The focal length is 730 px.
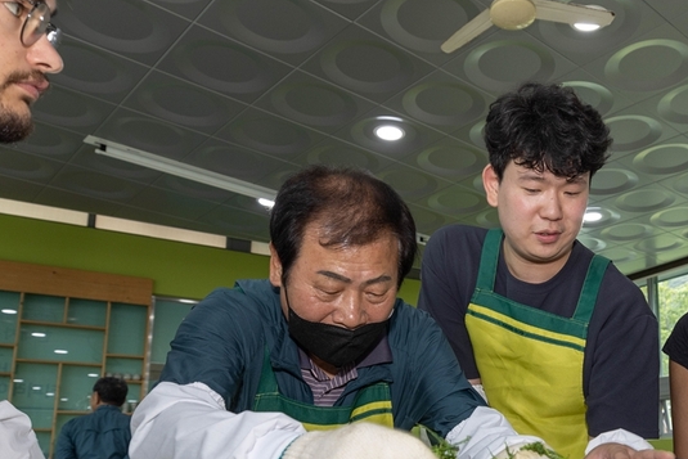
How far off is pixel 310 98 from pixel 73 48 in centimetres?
163

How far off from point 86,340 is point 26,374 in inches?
28.2

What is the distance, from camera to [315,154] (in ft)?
23.9

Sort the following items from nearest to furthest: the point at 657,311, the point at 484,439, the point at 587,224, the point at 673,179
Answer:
1. the point at 484,439
2. the point at 673,179
3. the point at 587,224
4. the point at 657,311

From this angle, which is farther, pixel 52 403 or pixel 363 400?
pixel 52 403

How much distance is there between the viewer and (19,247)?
937 cm

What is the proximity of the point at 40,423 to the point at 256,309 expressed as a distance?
793cm

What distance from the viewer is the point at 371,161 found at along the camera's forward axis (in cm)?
732

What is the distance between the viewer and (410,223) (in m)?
1.91

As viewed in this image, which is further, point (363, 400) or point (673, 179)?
point (673, 179)

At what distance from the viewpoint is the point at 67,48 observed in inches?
232

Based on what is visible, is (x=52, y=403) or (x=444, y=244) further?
(x=52, y=403)

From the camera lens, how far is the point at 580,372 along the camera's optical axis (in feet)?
7.40

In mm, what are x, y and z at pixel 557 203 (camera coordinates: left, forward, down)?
(-641, 2149, -81)

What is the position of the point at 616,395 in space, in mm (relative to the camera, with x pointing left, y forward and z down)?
(-835, 2100, 505)

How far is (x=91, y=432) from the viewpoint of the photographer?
5544mm

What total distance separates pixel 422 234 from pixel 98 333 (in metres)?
4.01

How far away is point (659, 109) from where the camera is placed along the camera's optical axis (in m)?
5.80

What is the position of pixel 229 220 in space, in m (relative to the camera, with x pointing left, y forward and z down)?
(1.31, 9.60, -0.06)

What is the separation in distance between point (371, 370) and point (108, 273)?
813 centimetres

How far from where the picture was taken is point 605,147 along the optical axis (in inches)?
84.7

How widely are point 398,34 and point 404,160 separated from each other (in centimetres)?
200

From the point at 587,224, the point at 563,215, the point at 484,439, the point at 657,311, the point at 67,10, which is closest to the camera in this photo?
the point at 484,439
